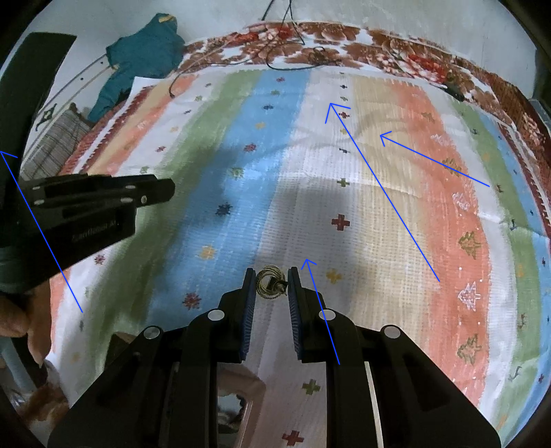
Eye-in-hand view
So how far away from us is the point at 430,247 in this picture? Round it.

Approx. 20 cm

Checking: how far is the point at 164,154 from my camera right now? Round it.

Approx. 34 cm

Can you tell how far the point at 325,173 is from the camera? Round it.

Approx. 26 cm

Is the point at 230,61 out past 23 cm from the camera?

Yep

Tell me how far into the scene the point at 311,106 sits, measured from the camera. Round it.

Approx. 34 cm

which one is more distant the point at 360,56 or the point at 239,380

The point at 360,56

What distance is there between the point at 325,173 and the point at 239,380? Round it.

Approx. 26 cm

